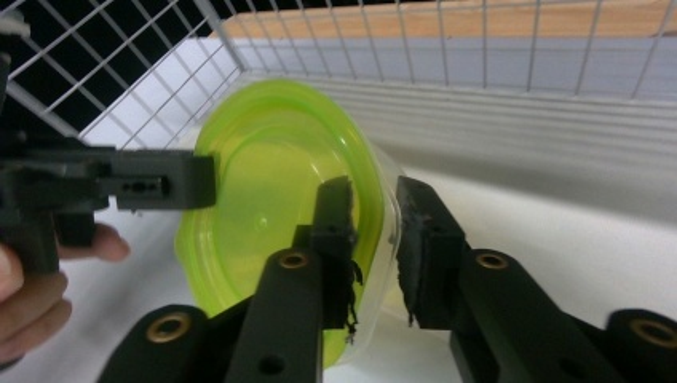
camera distance the surface at (545, 78) minus the surface at (278, 118) - 73 millimeters
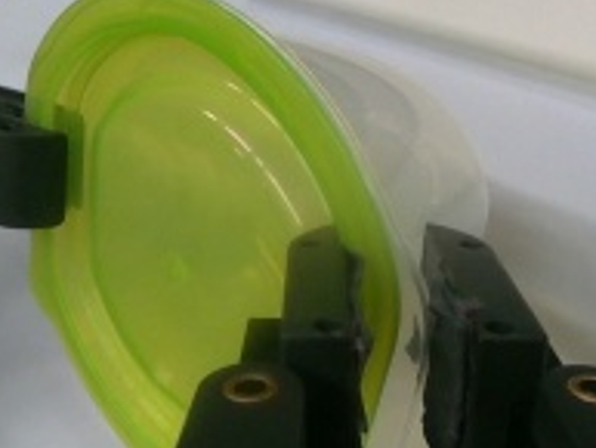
camera distance the surface at (569, 319) minus the surface at (301, 174) - 56 millimeters
